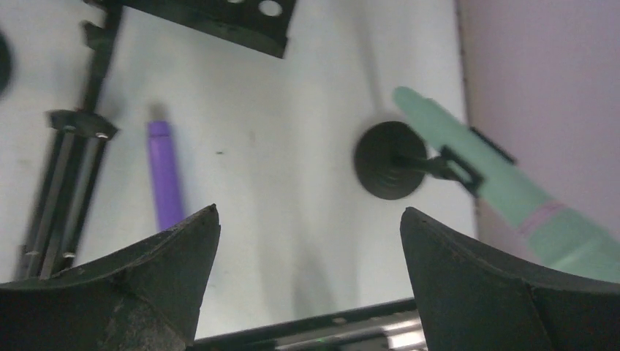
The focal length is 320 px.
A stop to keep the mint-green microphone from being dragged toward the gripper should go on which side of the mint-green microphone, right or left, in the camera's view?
Left.
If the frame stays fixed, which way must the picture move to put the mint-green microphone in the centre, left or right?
Left.
